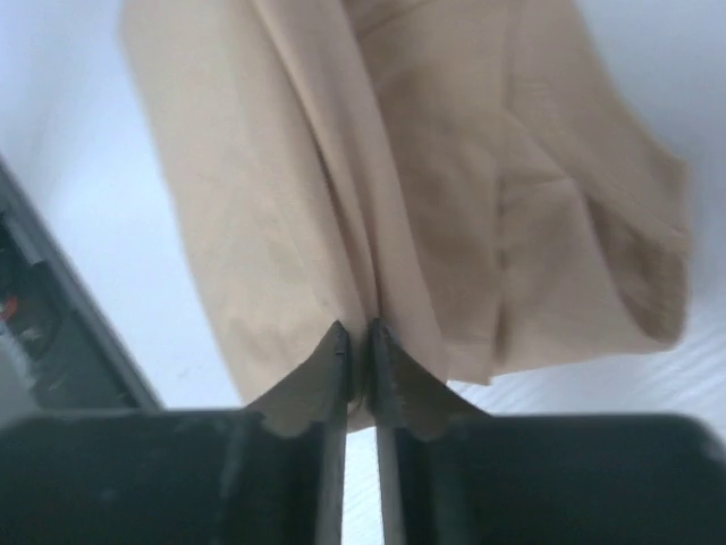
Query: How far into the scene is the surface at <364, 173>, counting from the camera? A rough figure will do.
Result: 15 cm
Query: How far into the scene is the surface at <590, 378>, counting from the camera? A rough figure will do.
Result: 20 cm
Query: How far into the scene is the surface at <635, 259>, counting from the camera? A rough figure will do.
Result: 18 cm
